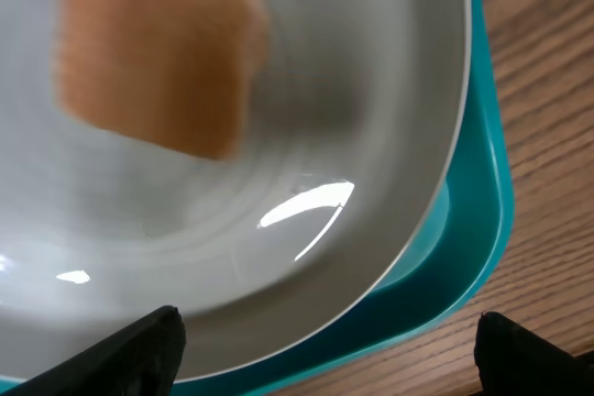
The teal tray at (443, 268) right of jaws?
Yep
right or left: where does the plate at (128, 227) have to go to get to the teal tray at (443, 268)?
Right
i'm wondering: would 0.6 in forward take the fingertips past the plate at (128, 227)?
Nope
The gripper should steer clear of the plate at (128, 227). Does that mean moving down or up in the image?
Down
